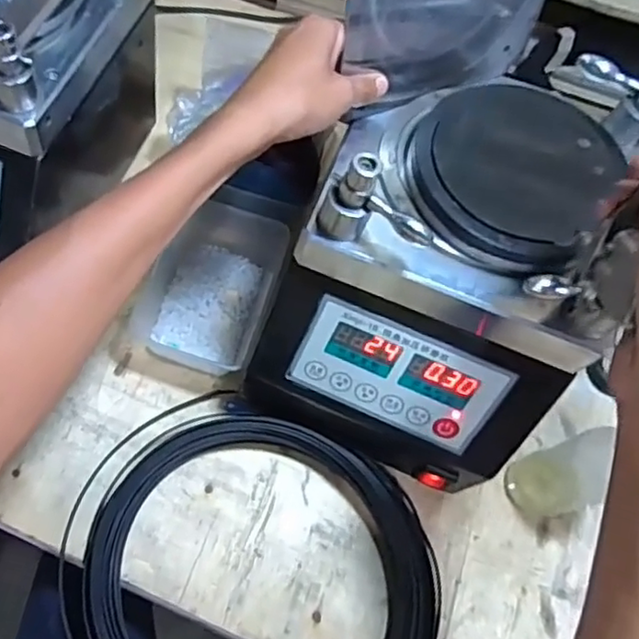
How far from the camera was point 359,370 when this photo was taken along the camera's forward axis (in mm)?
513

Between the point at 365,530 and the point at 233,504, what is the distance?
0.13 m

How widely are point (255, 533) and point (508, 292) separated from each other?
1.021 ft

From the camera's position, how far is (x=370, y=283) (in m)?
0.47

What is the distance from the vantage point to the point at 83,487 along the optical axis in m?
0.55

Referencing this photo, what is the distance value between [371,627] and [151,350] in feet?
1.07

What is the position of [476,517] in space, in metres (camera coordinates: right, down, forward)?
(0.138, 0.189, 0.635)

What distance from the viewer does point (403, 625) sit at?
21.58 inches

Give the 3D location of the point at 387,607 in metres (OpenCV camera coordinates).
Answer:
(0.051, 0.258, 0.579)

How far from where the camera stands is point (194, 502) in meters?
0.57

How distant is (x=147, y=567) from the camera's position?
53.8cm

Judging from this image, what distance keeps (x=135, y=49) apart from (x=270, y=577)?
583 millimetres

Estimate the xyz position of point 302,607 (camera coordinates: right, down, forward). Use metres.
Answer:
(-0.023, 0.258, 0.560)

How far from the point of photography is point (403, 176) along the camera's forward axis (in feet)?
1.56

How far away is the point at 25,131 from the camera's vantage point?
1.421ft

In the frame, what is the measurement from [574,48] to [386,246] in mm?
655

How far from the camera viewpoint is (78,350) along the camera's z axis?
0.31 metres

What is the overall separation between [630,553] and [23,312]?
308 millimetres
